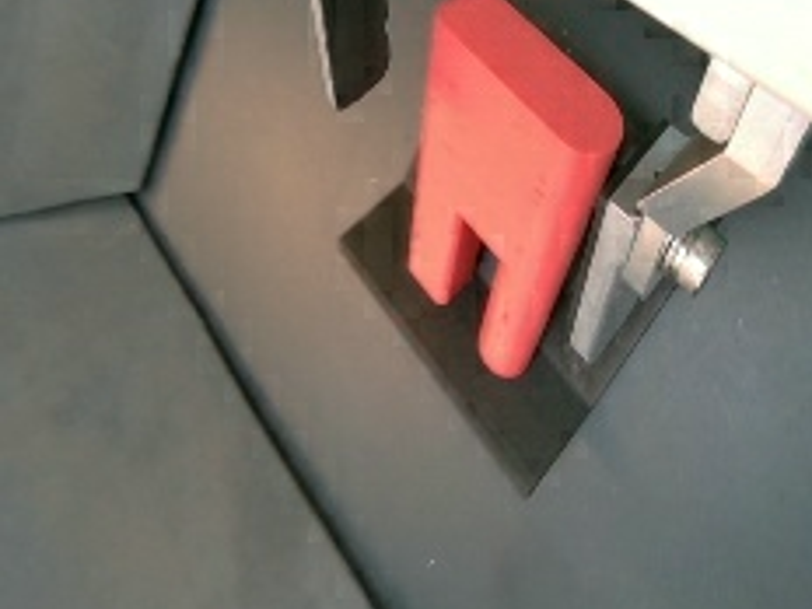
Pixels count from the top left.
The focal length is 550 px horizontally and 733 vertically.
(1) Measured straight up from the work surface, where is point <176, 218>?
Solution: 0.000 m.
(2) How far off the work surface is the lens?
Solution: 0.232 m.
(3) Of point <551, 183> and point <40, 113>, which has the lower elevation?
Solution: Point <40, 113>.
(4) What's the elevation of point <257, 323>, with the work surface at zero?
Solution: 0.000 m.
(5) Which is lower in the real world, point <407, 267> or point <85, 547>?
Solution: Point <407, 267>.
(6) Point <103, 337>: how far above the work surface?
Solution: 0.042 m.
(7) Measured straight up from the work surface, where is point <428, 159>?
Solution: 0.059 m.
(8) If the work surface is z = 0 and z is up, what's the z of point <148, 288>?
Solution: 0.017 m.
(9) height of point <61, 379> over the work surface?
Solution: 0.063 m.
